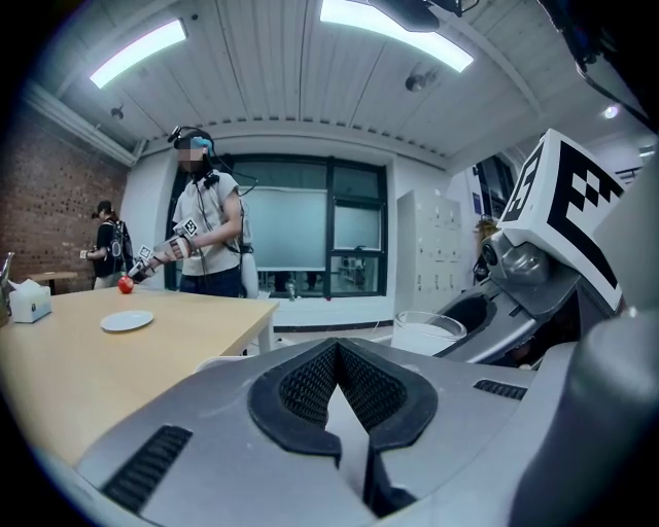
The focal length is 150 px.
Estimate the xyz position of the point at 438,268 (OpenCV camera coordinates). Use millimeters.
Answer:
(1303, 83, 1759)

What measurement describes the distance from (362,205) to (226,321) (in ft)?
7.883

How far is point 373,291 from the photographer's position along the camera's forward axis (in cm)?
245.8

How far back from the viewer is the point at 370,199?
2348mm

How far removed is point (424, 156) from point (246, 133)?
278.9 cm

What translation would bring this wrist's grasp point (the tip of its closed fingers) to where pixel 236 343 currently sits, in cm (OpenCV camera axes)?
(-21.3, 11.7, 16.1)

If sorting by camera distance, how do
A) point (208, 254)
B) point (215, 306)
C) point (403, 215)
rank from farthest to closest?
1. point (403, 215)
2. point (208, 254)
3. point (215, 306)

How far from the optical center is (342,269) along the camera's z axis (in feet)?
7.668

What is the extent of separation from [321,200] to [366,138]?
115.5cm

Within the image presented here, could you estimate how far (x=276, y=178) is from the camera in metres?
2.168

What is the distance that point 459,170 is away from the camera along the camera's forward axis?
7.014 feet

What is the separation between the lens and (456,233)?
1.817m

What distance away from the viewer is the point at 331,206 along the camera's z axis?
225.4 centimetres

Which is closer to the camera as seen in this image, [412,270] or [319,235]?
[412,270]

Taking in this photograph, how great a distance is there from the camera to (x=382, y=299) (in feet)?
7.372

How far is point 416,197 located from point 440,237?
594 mm

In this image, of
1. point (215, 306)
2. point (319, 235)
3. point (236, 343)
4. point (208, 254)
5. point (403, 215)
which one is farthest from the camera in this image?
point (319, 235)

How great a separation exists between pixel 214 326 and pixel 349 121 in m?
2.619

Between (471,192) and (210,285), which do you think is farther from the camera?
(471,192)

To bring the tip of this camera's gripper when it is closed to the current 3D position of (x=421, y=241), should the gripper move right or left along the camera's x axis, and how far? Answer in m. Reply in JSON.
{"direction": "right", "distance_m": 1.025}

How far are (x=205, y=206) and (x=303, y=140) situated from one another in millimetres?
1856

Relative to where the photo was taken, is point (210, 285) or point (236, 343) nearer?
point (236, 343)

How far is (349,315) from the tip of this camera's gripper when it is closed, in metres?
1.963

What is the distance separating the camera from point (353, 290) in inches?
94.10

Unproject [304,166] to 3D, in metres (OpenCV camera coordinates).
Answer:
(-0.487, -1.524, 2.237)

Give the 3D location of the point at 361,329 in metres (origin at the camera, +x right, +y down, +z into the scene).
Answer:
(0.357, 0.903, 1.941)

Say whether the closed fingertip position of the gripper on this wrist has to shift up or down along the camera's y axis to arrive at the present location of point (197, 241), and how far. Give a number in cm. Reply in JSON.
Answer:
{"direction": "up", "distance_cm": 14.2}
